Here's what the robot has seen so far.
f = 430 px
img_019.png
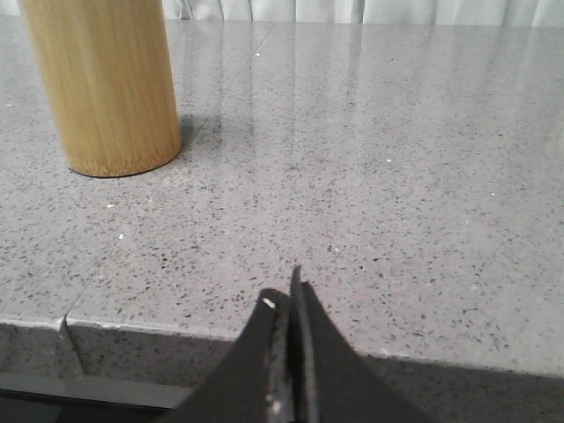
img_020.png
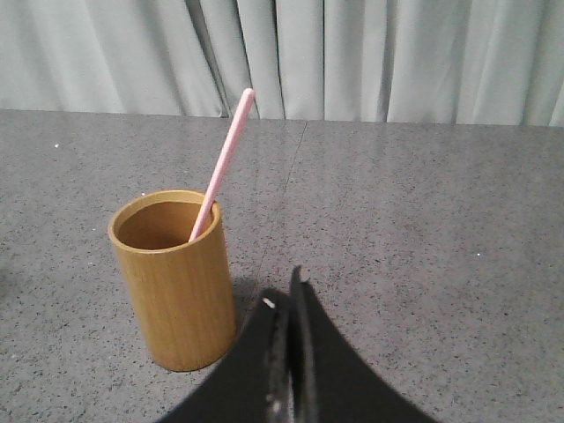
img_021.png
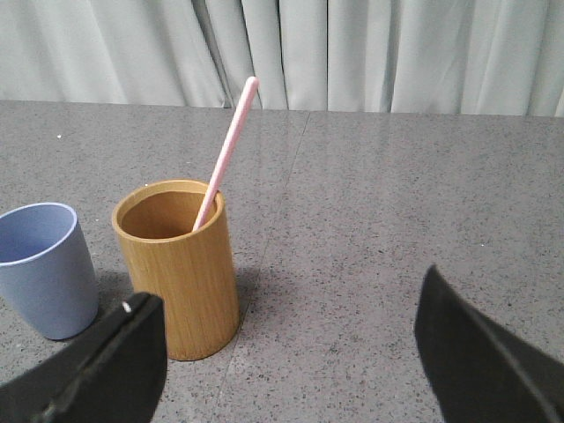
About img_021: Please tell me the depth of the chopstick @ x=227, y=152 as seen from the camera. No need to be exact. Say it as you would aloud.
Thirty-two centimetres
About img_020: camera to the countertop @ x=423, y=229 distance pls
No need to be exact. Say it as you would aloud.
Fifty-one centimetres
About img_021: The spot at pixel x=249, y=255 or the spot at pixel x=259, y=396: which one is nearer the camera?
The spot at pixel x=259, y=396
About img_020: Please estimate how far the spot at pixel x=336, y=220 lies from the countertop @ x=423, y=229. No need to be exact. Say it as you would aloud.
Ten centimetres
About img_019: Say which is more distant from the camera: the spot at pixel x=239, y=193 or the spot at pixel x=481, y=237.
The spot at pixel x=239, y=193
